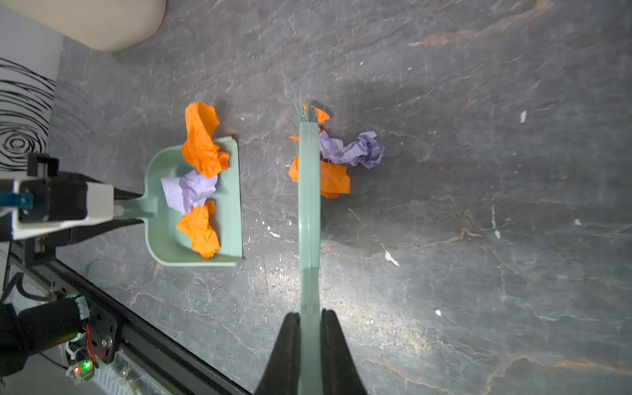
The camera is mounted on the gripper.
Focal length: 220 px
**What's the length of the vector from the spot at pixel (455, 125) to the spot at pixel (156, 28), in millimetres?**
434 millimeters

**please estimate depth for the spot at pixel (455, 125)
Use millimetres.**
192 millimeters

**For this image, determine the depth of the spot at pixel (124, 242). Use millimetres.**
352 millimeters

**Is the spot at pixel (149, 297) farther from the camera than the spot at pixel (208, 175)? Return a boolean.**
true

**Determine whether the spot at pixel (504, 270) or the spot at pixel (76, 55) is closer to the camera.**
the spot at pixel (504, 270)

**Estimate the distance that separates the spot at pixel (76, 55) and the spot at pixel (124, 242). Use millimetres.**
374 millimeters

